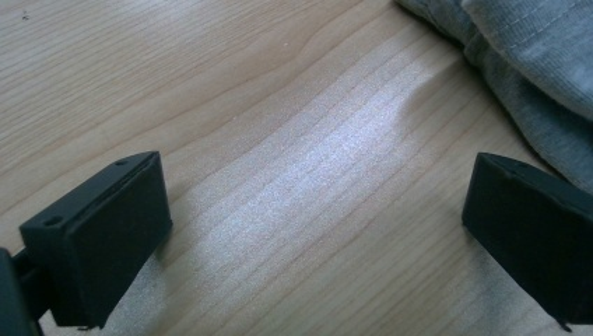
Prompt: Does the point at (214, 149) lie beyond 3 inches of the camera?
Response: yep

Prompt: I'm checking: the point at (302, 212) further than 9 inches from the camera?
Response: nope

Prompt: Which of these two is further from the camera: the point at (84, 245), the point at (522, 25)?
Response: The point at (522, 25), I'd say.

Prompt: Where along the depth axis is the point at (427, 303), counting from the camera?
Response: 3.5 inches, roughly.

